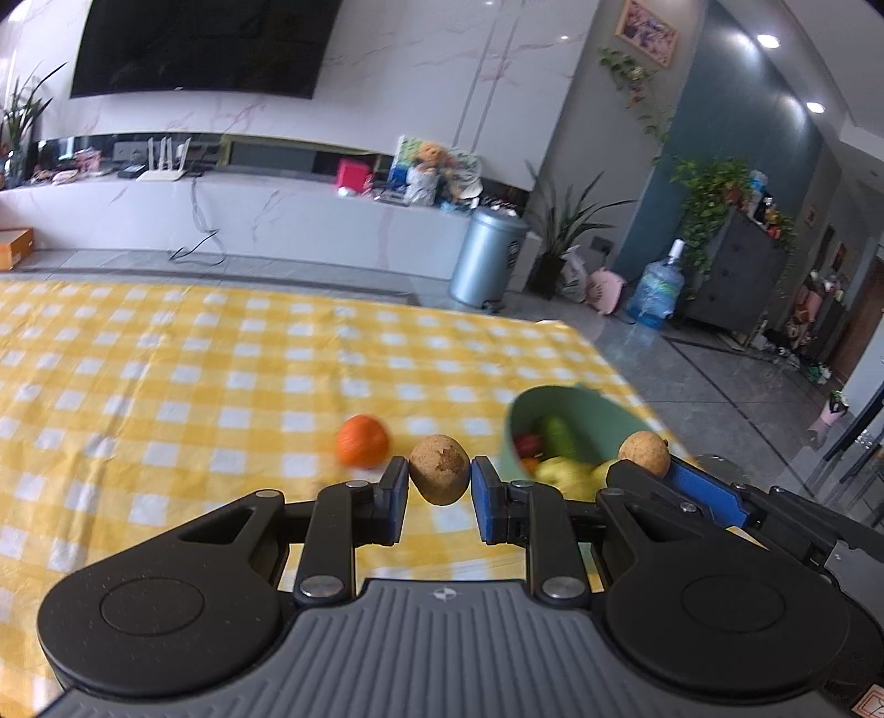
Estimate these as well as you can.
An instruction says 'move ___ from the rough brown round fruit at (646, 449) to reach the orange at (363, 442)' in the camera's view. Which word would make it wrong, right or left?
right
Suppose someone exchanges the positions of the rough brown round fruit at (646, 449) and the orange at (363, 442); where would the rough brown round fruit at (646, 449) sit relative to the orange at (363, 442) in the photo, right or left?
left
